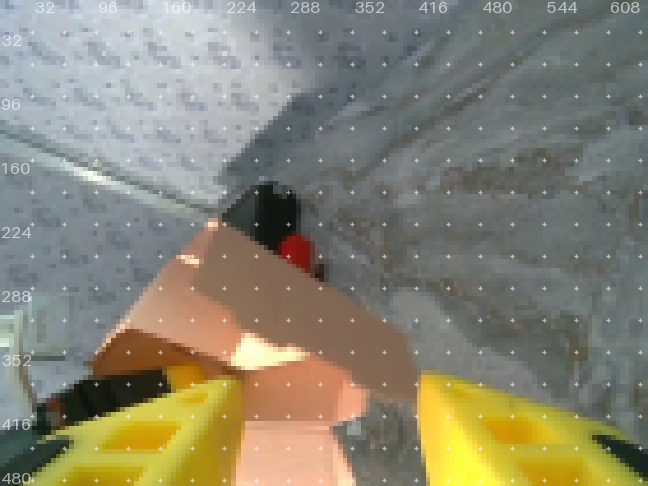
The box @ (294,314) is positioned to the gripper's left.
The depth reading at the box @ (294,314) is 14.1 cm.
